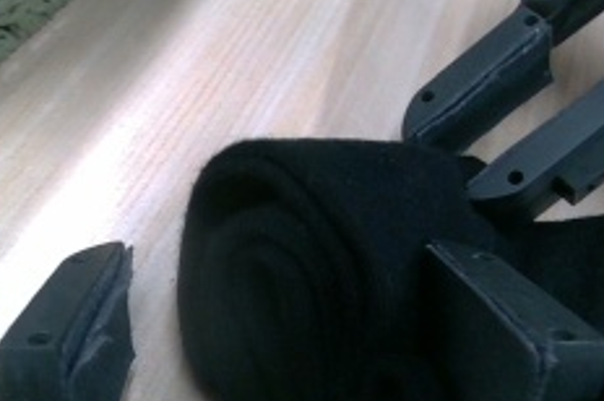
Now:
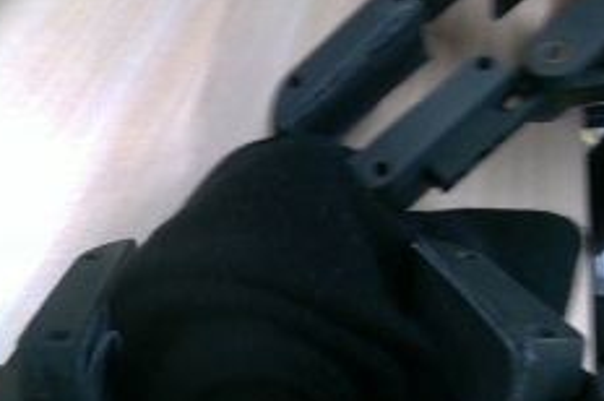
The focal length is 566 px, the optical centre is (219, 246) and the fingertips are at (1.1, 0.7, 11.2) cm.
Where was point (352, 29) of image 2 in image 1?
[486, 50]
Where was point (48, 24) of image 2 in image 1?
[210, 54]
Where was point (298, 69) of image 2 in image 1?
[431, 84]
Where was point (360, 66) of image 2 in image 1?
[490, 84]
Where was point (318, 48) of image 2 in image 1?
[454, 66]
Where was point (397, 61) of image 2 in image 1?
[523, 81]
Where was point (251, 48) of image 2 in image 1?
[379, 81]
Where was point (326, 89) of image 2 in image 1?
[457, 104]
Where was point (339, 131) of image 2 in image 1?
[462, 146]
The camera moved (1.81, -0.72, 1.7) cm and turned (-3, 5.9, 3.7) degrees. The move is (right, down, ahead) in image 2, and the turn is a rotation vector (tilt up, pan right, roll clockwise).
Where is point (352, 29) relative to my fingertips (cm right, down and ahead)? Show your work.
Match in image 1: (486, 50)
Lens distortion: small
Without the rotation = (486, 50) rotated by (3, -5.9, -3.7) degrees = (409, 10)
Shift in x = 409 - 352 = 57 px
Pixels from centre = 409 - 219 = 190 px
Depth = (focal length * move right - pixels from centre * move ahead) / shift = (566 * 1.81 - 190 * 1.7) / 57 = (1024.46 - 323) / 57 = 701.46 / 57 = 12.3 cm
Right of the camera = (x - centre x) * depth / focal length = (352 - 219) * 12.3 / 566 = 2.9 cm
Down from the camera = (y - centre y) * depth / focal length = (29 - 246) * 12.3 / 566 = -4.7 cm
From the fingertips = (right, down, depth) - fingertips = (2.9, -4.7, 12.3) - (1.1, 0.7, 11.2) = (1.8, -5.4, 1.1) cm
Between the fingers? no
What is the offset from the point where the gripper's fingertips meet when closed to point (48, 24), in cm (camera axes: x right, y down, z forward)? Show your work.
Match in image 1: (210, 54)
Lens distortion: small
Without the rotation = (210, 54) rotated by (3, -5.9, -3.7) degrees = (137, 22)
Shift in x = 137 - 48 = 89 px
Pixels from centre = 137 - 219 = -82 px
Depth = (focal length * move right - pixels from centre * move ahead) / shift = (566 * 1.81 - (-82) * 1.7) / 89 = (1024.46 - (-139.4)) / 89 = 1163.86 / 89 = 13.1 cm
Right of the camera = (x - centre x) * depth / focal length = (48 - 219) * 13.1 / 566 = -4.0 cm
Down from the camera = (y - centre y) * depth / focal length = (24 - 246) * 13.1 / 566 = -5.1 cm
From the fingertips = (right, down, depth) - fingertips = (-4.0, -5.1, 13.1) - (1.1, 0.7, 11.2) = (-5.1, -5.8, 1.9) cm
Between the fingers? no
